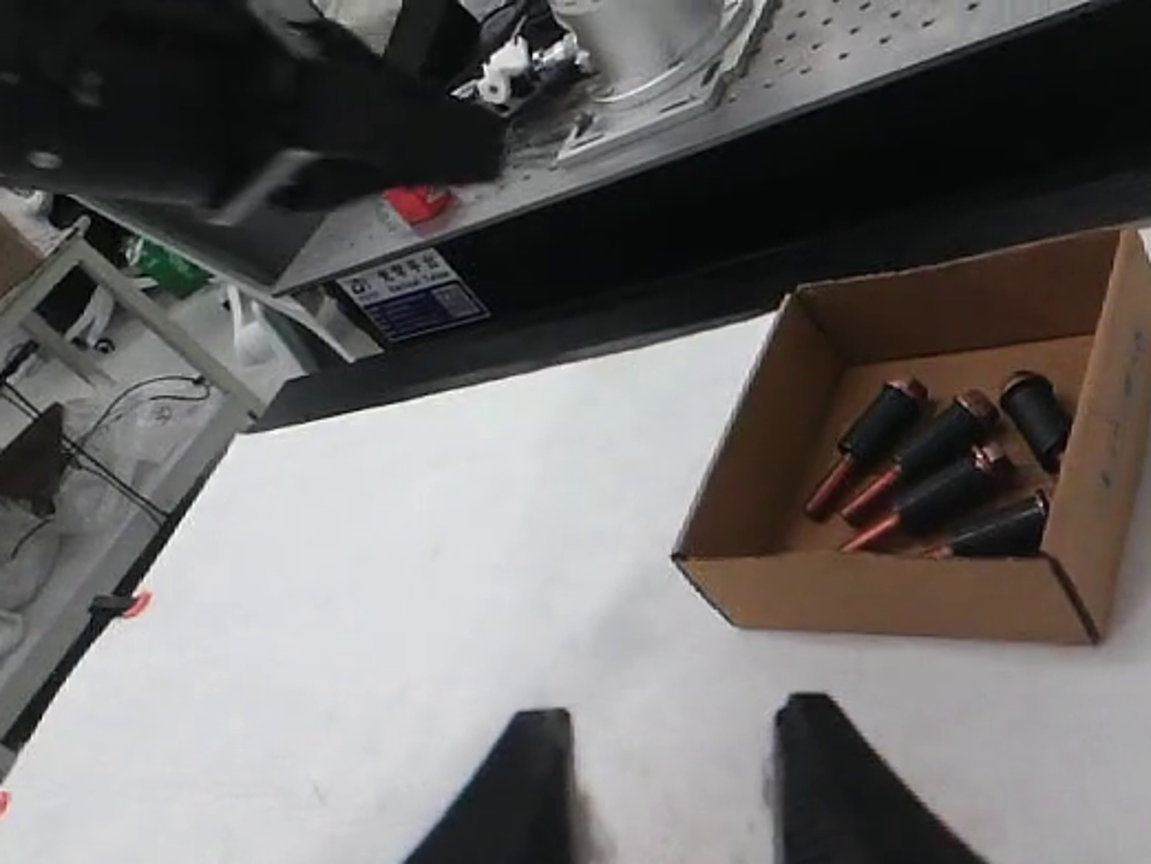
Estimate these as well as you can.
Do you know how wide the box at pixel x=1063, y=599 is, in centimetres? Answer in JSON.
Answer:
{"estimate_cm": 15.9}
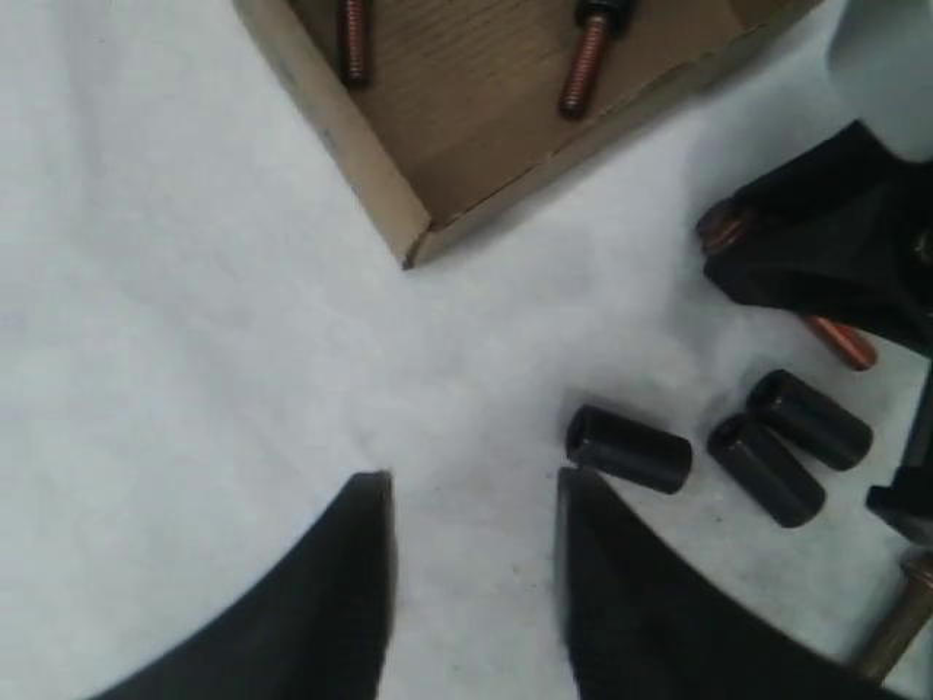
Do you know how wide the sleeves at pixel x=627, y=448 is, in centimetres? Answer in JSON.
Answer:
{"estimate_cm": 1.7}
